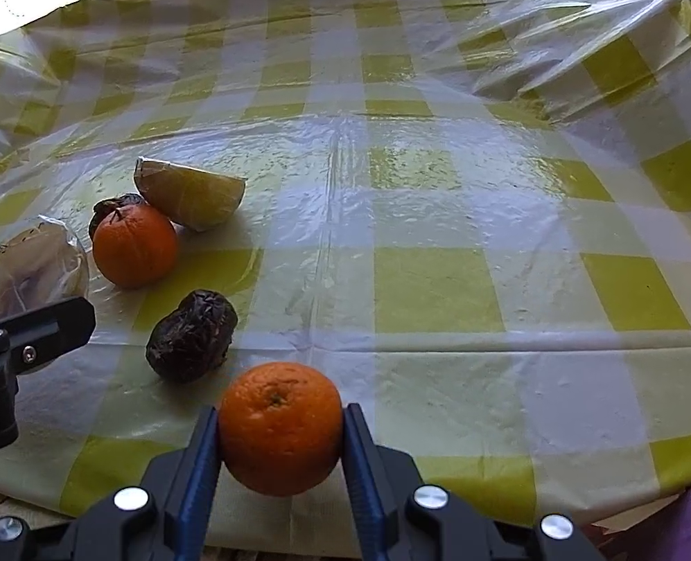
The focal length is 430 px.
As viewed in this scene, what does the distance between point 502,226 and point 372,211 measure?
7.4 centimetres

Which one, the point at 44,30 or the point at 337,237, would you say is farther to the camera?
the point at 44,30

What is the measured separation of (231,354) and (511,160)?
234 millimetres

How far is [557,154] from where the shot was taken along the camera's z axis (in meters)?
0.293

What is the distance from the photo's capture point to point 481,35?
0.412 m

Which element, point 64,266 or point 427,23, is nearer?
point 64,266

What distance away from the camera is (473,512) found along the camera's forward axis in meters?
0.073

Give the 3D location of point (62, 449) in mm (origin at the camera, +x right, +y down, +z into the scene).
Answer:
(-112, 67, 134)

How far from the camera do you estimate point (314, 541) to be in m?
0.116

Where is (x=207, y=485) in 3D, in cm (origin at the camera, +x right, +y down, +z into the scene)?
(-3.1, 4.7, 8.6)

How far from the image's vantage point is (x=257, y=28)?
480mm

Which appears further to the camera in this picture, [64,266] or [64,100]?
[64,100]

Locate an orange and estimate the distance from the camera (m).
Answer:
(282,426), 0.100 m

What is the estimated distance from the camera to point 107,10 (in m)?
0.476

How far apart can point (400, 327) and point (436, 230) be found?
7.1 centimetres

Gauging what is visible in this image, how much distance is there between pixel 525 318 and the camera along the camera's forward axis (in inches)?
6.98

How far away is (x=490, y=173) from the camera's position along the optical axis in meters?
0.270

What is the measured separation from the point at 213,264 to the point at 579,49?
1.239ft
